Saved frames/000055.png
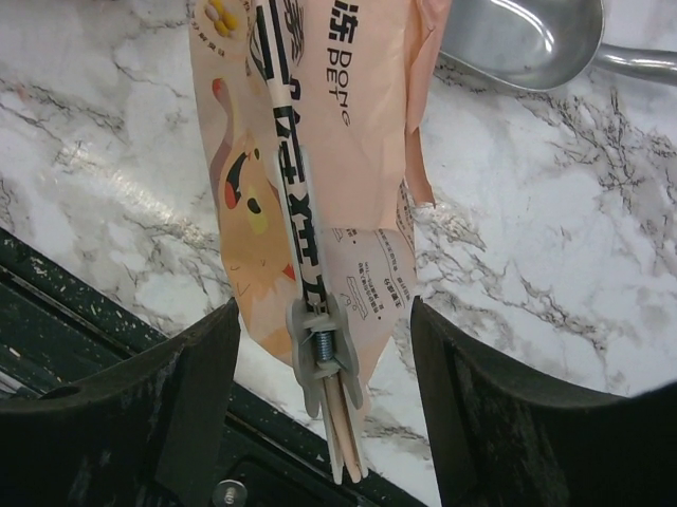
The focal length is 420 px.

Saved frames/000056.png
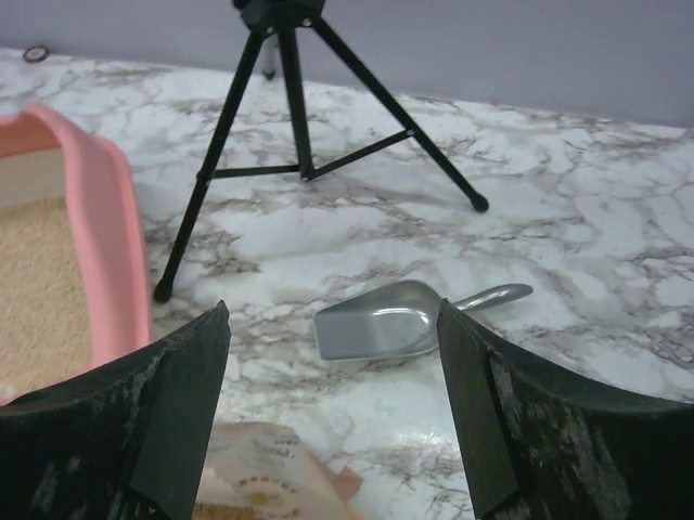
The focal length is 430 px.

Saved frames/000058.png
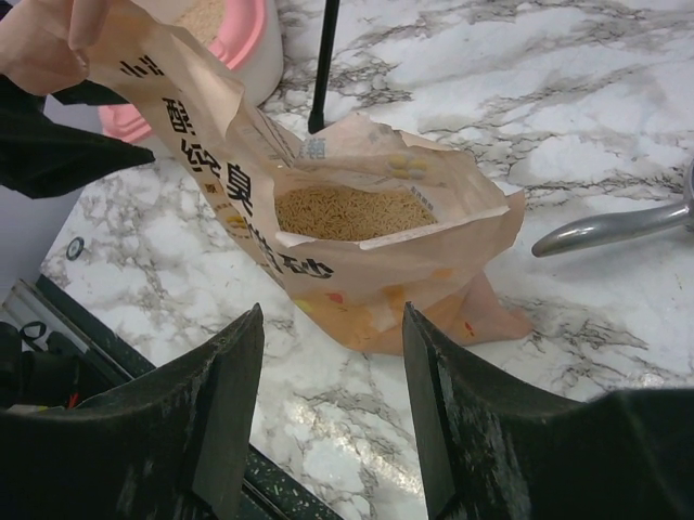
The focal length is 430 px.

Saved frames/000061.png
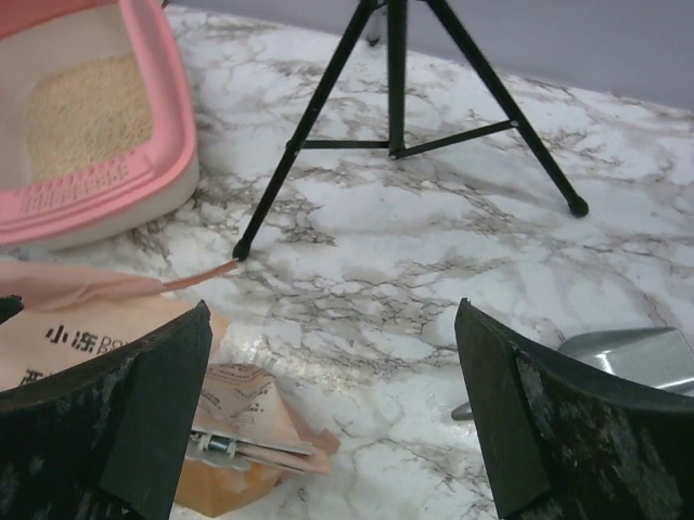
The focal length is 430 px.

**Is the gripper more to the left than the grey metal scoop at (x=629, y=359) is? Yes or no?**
Yes

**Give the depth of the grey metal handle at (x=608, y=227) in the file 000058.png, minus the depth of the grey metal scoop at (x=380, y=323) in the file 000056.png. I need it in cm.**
-19.9 cm

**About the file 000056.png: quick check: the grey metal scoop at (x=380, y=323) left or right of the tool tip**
Right

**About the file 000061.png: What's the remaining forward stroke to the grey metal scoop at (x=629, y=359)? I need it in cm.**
11.3 cm

